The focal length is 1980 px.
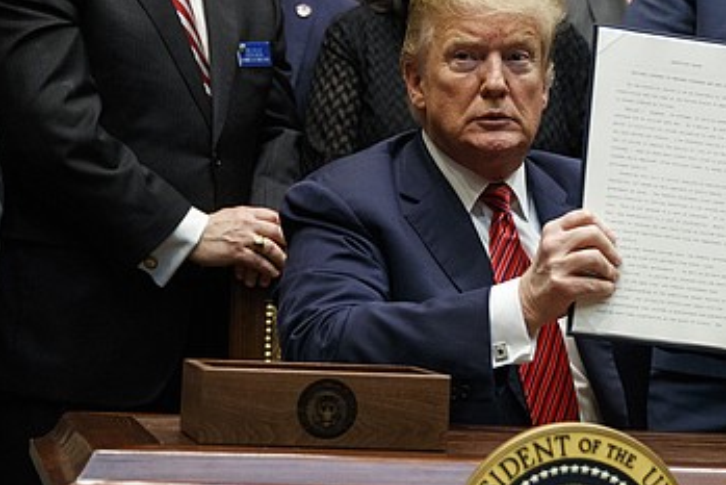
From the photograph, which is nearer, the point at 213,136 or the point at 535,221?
the point at 535,221

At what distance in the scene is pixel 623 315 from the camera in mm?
2554

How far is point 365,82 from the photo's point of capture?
3.57 meters

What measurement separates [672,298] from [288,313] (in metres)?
0.52

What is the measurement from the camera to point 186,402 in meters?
2.22

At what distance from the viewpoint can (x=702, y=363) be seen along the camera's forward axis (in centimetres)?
307

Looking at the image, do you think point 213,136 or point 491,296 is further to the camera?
point 213,136

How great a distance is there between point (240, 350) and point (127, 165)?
365 millimetres

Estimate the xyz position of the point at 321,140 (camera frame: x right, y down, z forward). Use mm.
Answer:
(-74, -181, 3525)

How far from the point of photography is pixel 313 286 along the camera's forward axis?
2661mm

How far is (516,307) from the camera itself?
99.9 inches

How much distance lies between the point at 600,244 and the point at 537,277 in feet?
0.30

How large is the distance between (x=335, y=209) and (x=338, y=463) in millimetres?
671

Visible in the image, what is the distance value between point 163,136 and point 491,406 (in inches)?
41.7

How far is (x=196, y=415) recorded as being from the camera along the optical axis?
218cm

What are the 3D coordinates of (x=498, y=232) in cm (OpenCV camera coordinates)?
(19, -1, 279)

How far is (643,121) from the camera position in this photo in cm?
258

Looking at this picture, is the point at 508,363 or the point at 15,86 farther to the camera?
the point at 15,86

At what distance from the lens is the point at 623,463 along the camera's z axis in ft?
6.95

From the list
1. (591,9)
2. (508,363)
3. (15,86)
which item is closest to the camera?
(508,363)

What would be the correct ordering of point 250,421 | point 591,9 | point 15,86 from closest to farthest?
point 250,421 → point 15,86 → point 591,9

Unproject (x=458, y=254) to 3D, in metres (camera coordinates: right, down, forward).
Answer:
(0.13, 0.02, 2.73)

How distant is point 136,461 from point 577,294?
69 centimetres
